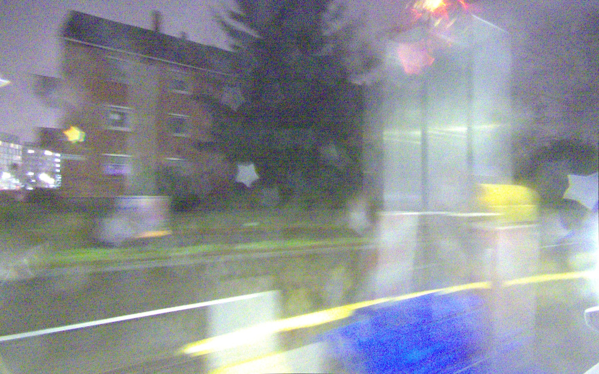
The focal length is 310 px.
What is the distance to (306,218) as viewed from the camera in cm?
1209

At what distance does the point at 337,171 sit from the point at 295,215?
234 cm

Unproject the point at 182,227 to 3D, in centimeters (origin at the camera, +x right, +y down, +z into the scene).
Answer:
(-392, 119, 1005)

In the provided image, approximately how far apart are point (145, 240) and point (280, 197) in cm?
781

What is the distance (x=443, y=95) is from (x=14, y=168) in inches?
1241

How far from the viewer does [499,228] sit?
7.24 ft

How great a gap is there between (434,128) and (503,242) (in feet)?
4.08

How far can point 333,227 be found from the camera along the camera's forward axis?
11.7 m

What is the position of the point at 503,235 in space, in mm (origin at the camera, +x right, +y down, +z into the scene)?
(1436, 318, 2190)

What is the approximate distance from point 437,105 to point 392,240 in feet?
4.73

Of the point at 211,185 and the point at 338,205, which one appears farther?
the point at 211,185

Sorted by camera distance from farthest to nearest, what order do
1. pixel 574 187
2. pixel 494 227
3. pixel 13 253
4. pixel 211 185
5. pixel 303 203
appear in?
pixel 574 187 > pixel 211 185 > pixel 303 203 > pixel 13 253 > pixel 494 227

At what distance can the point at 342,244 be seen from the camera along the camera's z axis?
8221 millimetres

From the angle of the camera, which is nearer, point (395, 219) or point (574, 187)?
point (395, 219)

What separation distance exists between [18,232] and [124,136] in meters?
11.5

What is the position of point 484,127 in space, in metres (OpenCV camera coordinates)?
(1.54, -0.50, 2.59)

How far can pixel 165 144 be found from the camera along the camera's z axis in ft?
64.4

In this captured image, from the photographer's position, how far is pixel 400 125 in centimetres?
329

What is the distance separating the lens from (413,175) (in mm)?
3249

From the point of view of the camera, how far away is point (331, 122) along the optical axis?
15.5 meters

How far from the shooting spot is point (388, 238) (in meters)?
3.48

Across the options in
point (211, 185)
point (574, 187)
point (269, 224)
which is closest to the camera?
point (269, 224)

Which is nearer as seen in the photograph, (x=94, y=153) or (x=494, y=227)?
(x=494, y=227)
